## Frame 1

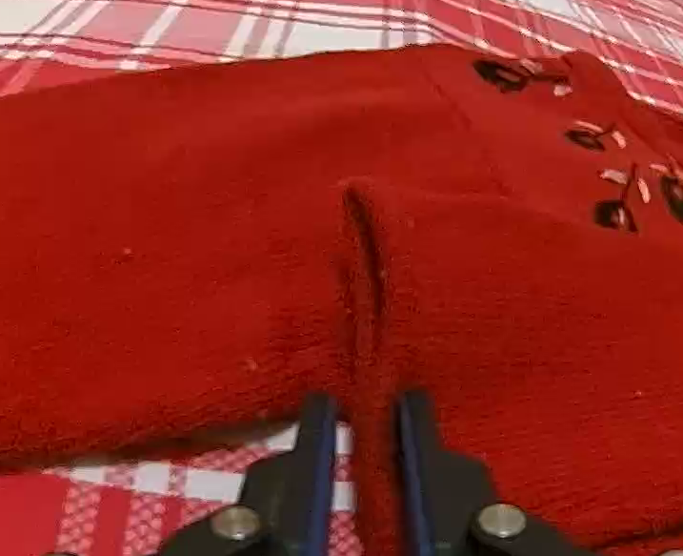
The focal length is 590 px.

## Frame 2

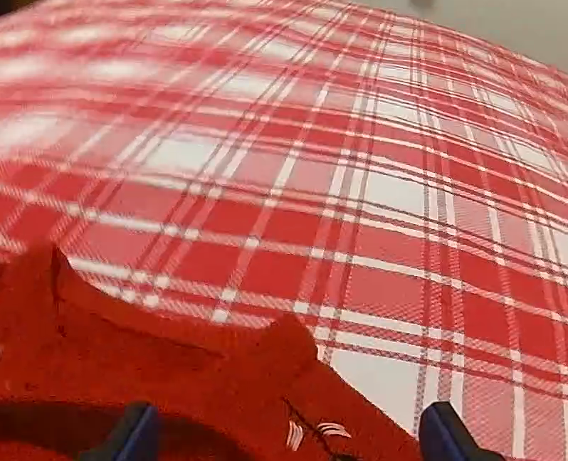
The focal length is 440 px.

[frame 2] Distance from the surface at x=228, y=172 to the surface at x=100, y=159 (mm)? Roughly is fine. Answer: Approximately 95 millimetres
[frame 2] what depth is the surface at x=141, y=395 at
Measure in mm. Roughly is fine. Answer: Approximately 154 millimetres
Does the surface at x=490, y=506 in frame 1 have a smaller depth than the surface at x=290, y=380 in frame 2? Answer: Yes
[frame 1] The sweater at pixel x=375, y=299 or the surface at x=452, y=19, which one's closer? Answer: The sweater at pixel x=375, y=299
